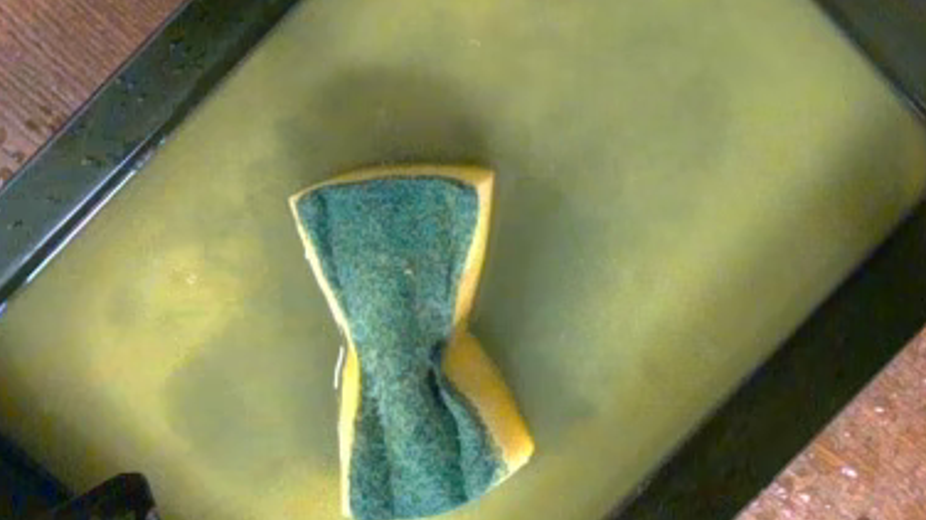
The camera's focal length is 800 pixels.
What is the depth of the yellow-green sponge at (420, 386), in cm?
21.2
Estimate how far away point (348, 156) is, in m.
0.230
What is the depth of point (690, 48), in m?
0.237
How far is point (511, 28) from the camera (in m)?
0.231
